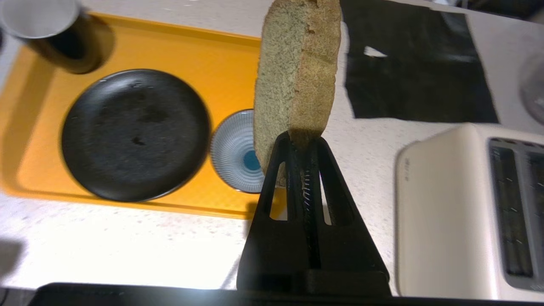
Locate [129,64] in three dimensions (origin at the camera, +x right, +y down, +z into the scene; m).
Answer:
(-0.227, -0.143, 0.435)

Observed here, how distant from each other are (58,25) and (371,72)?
0.463 metres

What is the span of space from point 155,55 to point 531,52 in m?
0.707

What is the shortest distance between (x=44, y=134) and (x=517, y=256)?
584 millimetres

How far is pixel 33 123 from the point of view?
1.285 feet

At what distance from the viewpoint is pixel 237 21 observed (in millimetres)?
479

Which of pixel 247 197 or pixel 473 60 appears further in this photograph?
pixel 473 60

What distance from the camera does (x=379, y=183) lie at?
0.429 m

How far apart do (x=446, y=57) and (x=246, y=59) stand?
14.69 inches

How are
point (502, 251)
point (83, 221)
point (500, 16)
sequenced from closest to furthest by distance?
point (502, 251) → point (83, 221) → point (500, 16)

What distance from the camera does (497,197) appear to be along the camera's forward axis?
274 mm

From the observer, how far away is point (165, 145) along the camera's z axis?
399 millimetres

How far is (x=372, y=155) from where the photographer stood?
44.1 centimetres

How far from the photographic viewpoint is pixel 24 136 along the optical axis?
0.382 metres

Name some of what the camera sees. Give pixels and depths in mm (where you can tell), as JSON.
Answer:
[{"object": "cream toaster", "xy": [442, 212], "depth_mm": 328}, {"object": "bread", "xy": [297, 72]}]

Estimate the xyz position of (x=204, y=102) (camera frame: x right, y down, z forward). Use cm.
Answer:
(-10.8, -8.3, 43.3)

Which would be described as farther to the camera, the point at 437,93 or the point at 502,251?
the point at 437,93

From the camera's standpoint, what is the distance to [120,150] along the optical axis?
39.1 cm
